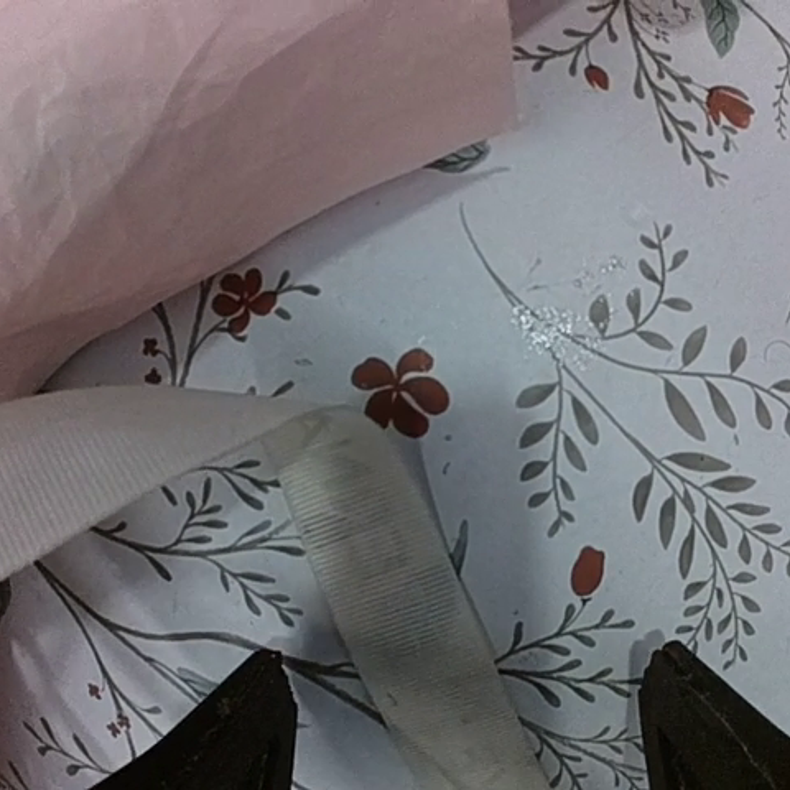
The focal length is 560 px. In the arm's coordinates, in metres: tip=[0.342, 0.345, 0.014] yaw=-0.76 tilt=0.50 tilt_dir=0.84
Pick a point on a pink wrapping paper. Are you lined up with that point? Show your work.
Pink wrapping paper: pixel (122, 147)
Where the gripper would land: (467, 667)
Error right in the picture ~ -0.032 m
Error up in the picture ~ 0.074 m
Picture right, in the arm's axes = (cos(yaw), sin(yaw)) = (cos(-0.76), sin(-0.76)) = (0.725, -0.689)
Picture up, in the arm's axes = (-sin(yaw), cos(yaw)) = (0.689, 0.725)
Move = error right * picture right + error up * picture up = -0.032 * (0.725, -0.689) + 0.074 * (0.689, 0.725) = (0.028, 0.076) m
New position = tip + move = (0.342, 0.345) + (0.028, 0.076) = (0.370, 0.421) m
Distance to move = sqrt(0.028**2 + 0.076**2) = 0.081 m
Lined up (within 0.02 m)? 0.081 >= 0.02, so no
